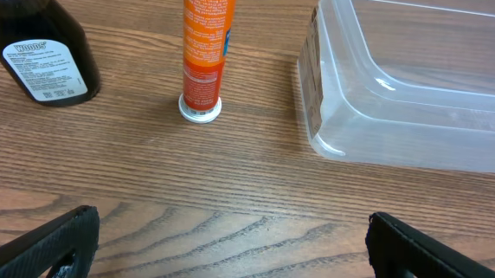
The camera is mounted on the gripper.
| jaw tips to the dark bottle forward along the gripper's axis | 3.6 in |
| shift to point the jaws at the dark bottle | left by 4.4 in / up by 1.8 in |
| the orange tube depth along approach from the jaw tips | 3.4 in |
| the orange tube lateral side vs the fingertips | left |
